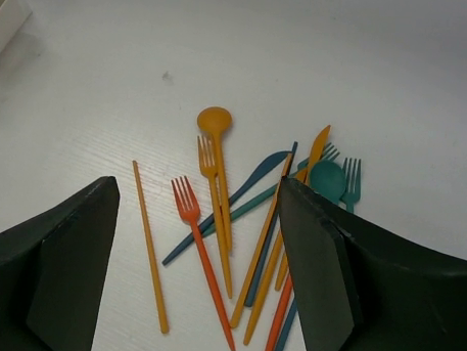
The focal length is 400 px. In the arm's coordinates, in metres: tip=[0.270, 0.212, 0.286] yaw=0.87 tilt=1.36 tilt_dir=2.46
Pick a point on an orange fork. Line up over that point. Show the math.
Orange fork: at (184, 196)
Where the gripper would land: (225, 288)
Gap right in the picture: about -0.042 m
Gap up in the picture: about 0.096 m
Picture right, in the arm's axes = (cos(yaw), sin(yaw)) = (cos(0.87), sin(0.87)) = (0.645, 0.764)
Picture up, in the arm's axes = (-sin(yaw), cos(yaw)) = (-0.764, 0.645)
Move = gap right * picture right + gap up * picture up = -0.042 * (0.645, 0.764) + 0.096 * (-0.764, 0.645) = (-0.100, 0.030) m
Target = tip + move = (0.270, 0.212) + (-0.100, 0.030) = (0.170, 0.242) m
Distance to move = sqrt((-0.100)^2 + 0.030^2) = 0.104 m
Lined up before the move (within 0.02 m)? 0.104 >= 0.02, so no
